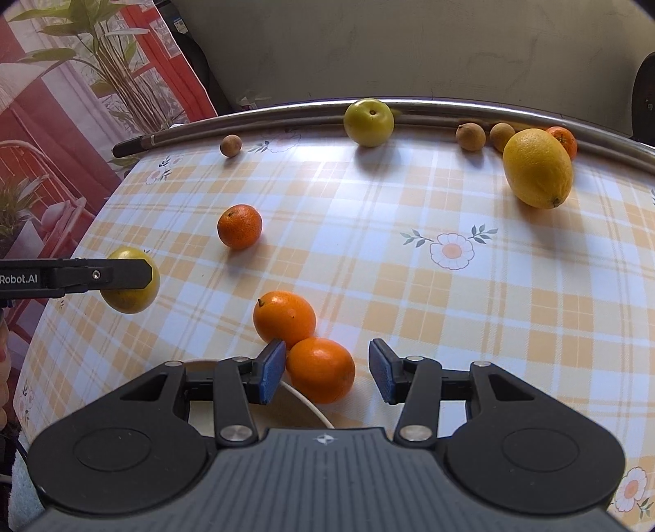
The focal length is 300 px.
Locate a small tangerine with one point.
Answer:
[564, 140]

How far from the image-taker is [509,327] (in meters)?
0.158

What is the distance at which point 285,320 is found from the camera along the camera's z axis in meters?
0.166

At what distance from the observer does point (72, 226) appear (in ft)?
1.955

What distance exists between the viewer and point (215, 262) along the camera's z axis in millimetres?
253

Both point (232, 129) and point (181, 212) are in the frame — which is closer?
point (181, 212)

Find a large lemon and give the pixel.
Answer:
(537, 167)

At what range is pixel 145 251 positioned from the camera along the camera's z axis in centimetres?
29.6

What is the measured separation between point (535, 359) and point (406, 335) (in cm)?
8.3

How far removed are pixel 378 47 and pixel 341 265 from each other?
1.222 metres

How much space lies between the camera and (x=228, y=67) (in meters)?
1.276

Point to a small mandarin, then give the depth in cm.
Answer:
(239, 226), 22.9 cm

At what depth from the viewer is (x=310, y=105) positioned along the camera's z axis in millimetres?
310

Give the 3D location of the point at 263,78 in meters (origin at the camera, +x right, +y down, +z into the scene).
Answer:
(-0.307, -0.967, 1.298)

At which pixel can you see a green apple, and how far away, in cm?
(369,122), 24.7 cm

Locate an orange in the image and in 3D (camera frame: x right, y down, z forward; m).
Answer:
(321, 368), at (-0.001, 0.043, 0.128)

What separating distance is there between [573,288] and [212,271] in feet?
0.911

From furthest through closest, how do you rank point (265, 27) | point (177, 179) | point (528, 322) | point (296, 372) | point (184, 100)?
point (265, 27) → point (184, 100) → point (177, 179) → point (528, 322) → point (296, 372)

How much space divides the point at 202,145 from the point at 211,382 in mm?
398

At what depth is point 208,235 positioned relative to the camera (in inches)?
10.79

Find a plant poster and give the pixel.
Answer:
[61, 102]

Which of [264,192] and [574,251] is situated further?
[264,192]

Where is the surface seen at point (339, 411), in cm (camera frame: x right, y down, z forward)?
(0.8, 8.1, 16.3)
